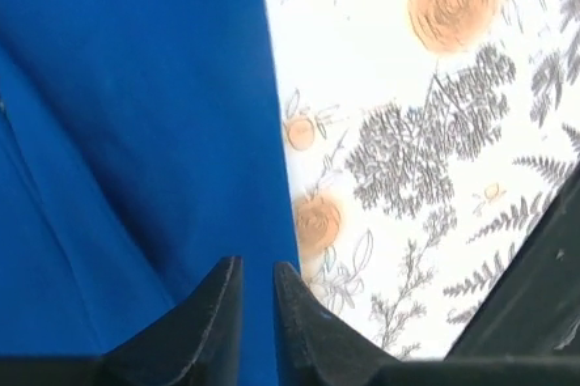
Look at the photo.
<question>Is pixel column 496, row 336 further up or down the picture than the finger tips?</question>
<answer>down</answer>
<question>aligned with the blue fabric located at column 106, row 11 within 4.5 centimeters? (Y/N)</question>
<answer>N</answer>
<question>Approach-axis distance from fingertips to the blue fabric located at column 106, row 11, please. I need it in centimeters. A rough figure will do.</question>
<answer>8 centimeters</answer>
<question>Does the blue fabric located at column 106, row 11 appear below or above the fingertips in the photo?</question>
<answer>above</answer>
